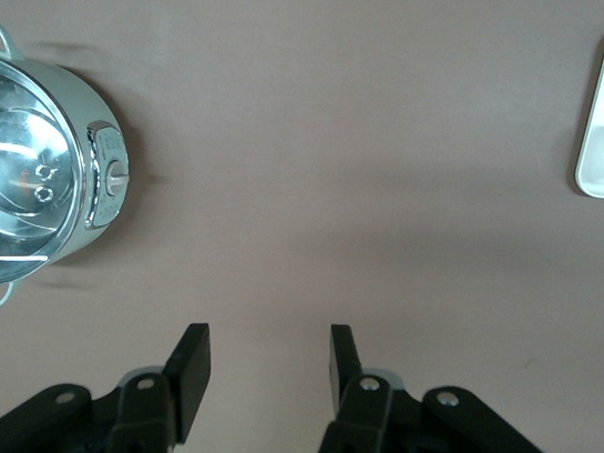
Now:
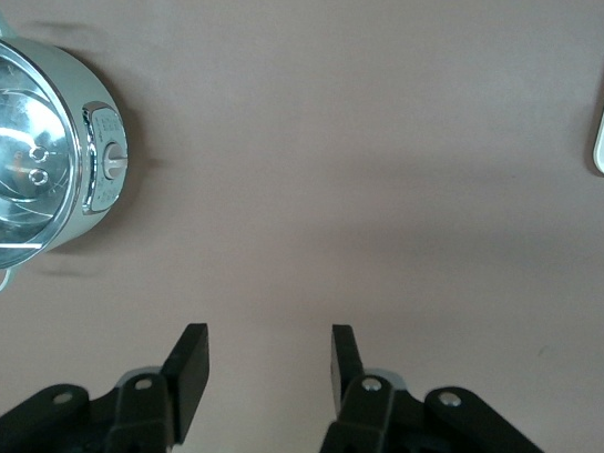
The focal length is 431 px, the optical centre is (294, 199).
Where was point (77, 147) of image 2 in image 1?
[81, 164]
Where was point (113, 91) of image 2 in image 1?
[115, 110]
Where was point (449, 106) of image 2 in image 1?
[438, 127]
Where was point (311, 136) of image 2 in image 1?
[306, 154]
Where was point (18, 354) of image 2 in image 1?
[16, 365]
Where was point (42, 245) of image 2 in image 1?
[46, 259]
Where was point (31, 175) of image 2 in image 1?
[37, 193]
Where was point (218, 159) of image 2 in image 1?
[216, 175]
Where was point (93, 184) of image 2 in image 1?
[96, 200]
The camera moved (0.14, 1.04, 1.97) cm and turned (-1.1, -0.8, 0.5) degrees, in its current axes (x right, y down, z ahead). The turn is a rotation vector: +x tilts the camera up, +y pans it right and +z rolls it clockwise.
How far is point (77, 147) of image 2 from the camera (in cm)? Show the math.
In image 1: (81, 164)
Lens distortion: small
With the camera's turn undone = (81, 164) rotated by (1.1, 0.8, -0.5) degrees = (88, 158)
Disparity in x = 88 - 77 = 11 px
Pixels from centre = 88 - 294 = -206 px
Depth = (focal length * move right - pixels from centre * move ahead) / disparity = (431 * 0.14 - (-206) * 1.97) / 11 = (60.34 - (-405.82)) / 11 = 466.16 / 11 = 42.4 cm
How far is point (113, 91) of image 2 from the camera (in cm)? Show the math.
In image 1: (115, 110)
Lens distortion: small
With the camera's turn undone = (115, 110) rotated by (1.1, 0.8, -0.5) degrees = (120, 103)
Disparity in y = 103 - 91 = 12 px
Pixels from centre = 103 - 199 = -96 px
Depth = (focal length * move down - pixels from centre * move ahead) / disparity = (431 * 1.04 - (-96) * 1.97) / 12 = (448.24 - (-189.12)) / 12 = 637.36 / 12 = 53.1 cm
